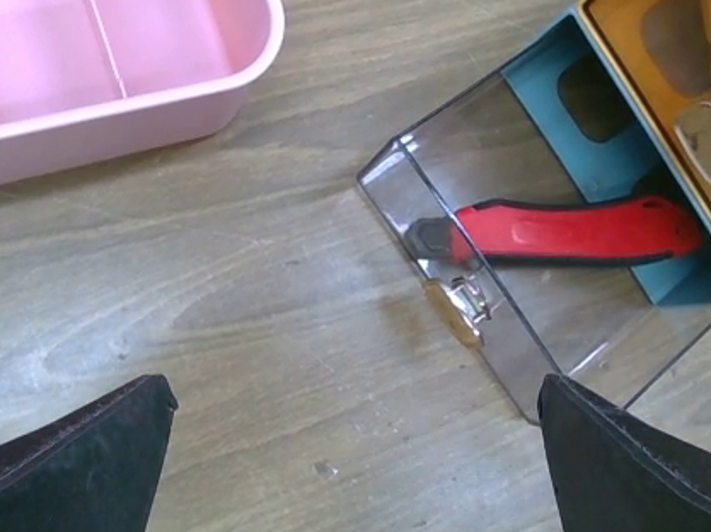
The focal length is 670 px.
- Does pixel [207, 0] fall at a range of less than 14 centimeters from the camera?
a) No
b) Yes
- a
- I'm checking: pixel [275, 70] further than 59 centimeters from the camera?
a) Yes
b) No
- b
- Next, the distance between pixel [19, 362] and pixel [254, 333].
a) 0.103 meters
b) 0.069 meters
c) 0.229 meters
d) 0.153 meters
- a
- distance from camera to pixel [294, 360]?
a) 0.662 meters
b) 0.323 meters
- b
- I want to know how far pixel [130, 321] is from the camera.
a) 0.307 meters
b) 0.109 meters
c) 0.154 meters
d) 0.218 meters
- a
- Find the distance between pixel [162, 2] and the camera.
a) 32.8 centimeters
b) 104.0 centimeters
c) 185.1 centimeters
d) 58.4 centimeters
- a
